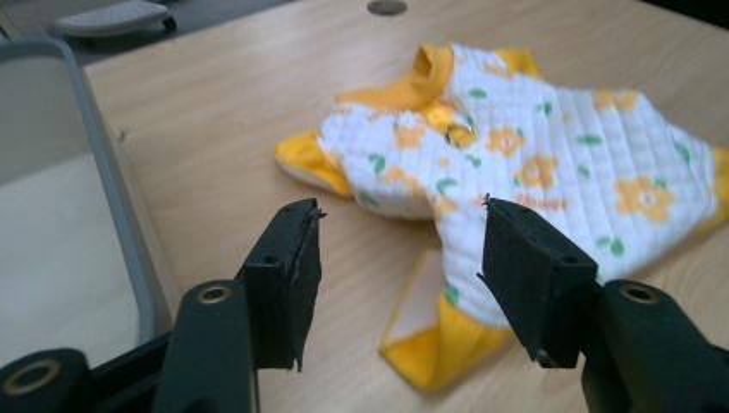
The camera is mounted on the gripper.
Give me the range from the camera to the garment at (516, 155). Use metres. 0.245 meters
Guess how far pixel (370, 152) is from the lens. Use metres. 0.242 meters
Give me the depth of pixel (162, 59). Use metres. 0.373 meters
hey which is further back, pixel (539, 119) or pixel (394, 85) pixel (394, 85)
Need depth of pixel (403, 169) from the camera. Use metres. 0.232 meters
